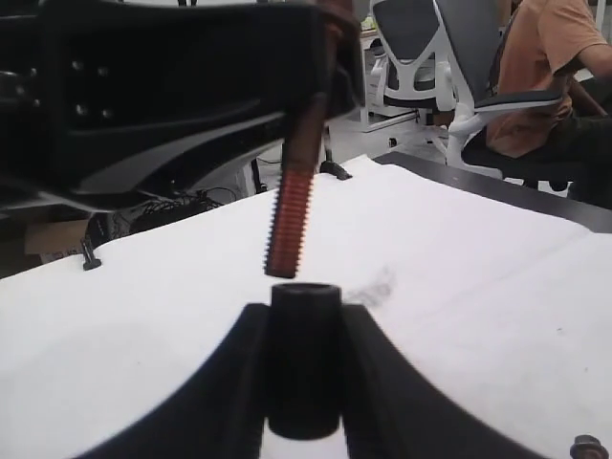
Input: So which is further, the sleeve seen at (303, 382) or the point at (526, 44)?
A. the point at (526, 44)
B. the sleeve seen at (303, 382)
Output: A
Input: Would the point at (109, 132) be farther from the viewpoint than the point at (64, 428)?
A. Yes
B. No
Output: B
Input: I need the depth offset of the point at (558, 116) relative to the point at (164, 281), please.
A. 21 inches
B. 39 inches
Output: B
Input: Report the depth value at the point at (592, 330).
A. 15 inches
B. 6 inches
C. 3 inches
D. 9 inches
Output: A
Input: At what distance from the camera does the point at (357, 151) appear?
A. 127 inches
B. 54 inches
C. 195 inches
D. 83 inches
Output: A
Input: Distance from the point at (109, 132) to the sleeve seen at (303, 382), in inches? Roughly is fine.
Output: 3 inches
